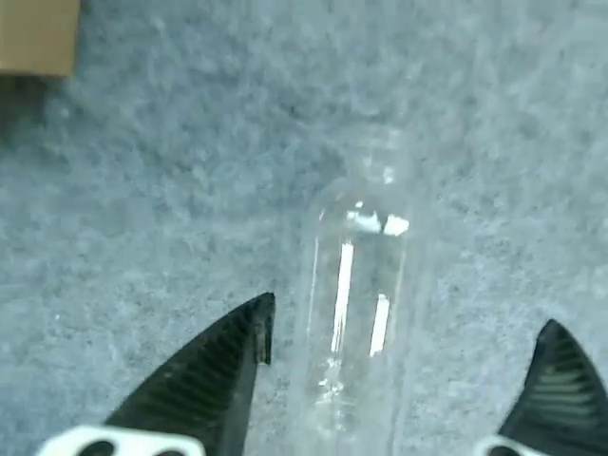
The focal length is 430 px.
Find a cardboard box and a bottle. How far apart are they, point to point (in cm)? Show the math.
Cardboard box: pixel (39, 28), depth: about 11.1 cm
Bottle: pixel (368, 237), depth: about 15.2 cm
Difference in the image plane: about 10.6 cm
Depth difference = 15.2 - 11.1 = 4.1 cm
Distance = sqrt(difference in the image plane^2 + depth difference^2) = sqrt(10.6^2 + 4.1^2) = 11.4 cm
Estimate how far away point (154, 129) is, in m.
0.136
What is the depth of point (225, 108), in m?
0.136
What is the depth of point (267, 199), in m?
0.145
